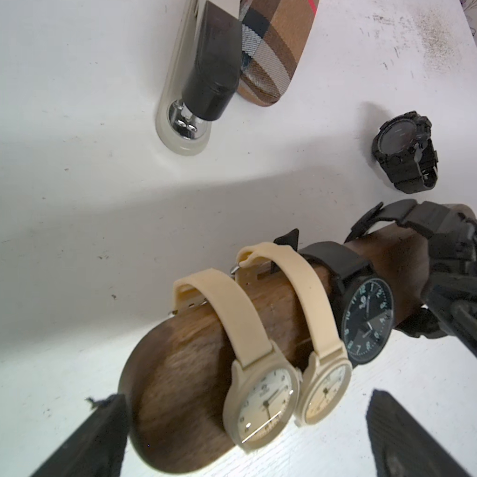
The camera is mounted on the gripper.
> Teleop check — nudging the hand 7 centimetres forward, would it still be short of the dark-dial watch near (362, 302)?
no
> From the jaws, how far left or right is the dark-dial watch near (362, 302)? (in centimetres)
5.1 centimetres right
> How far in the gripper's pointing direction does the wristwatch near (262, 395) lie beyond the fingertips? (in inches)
0.5 inches
